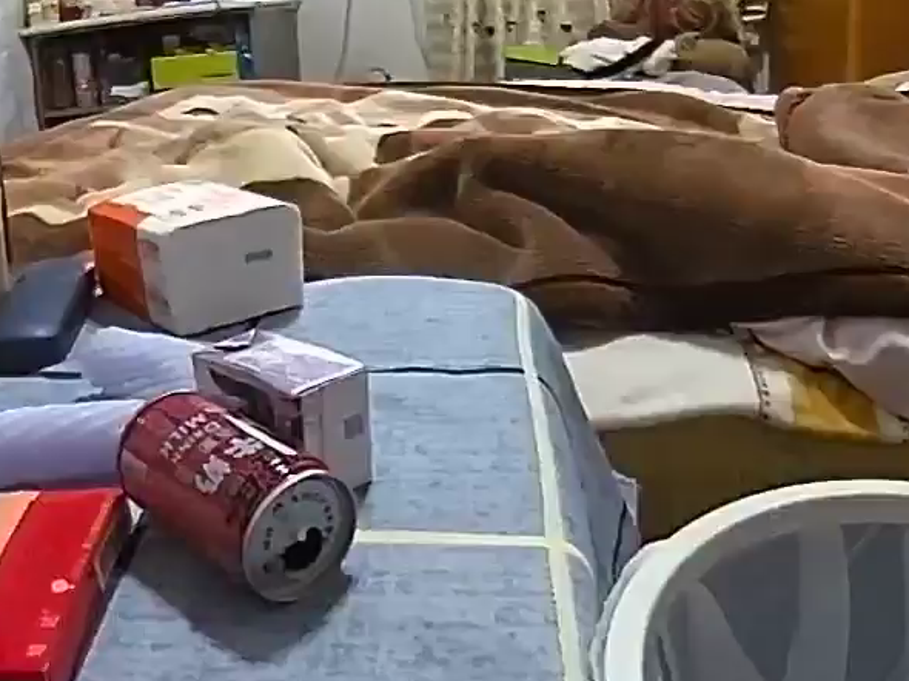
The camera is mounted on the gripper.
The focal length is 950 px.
The longest measurement of the can at [250, 503] is around 9.1 cm.
The estimated distance from the orange-white box at [191, 251] to the brown blanket at [635, 210] is 42.8 cm.
The can at [250, 503] measures 4.6 cm across.
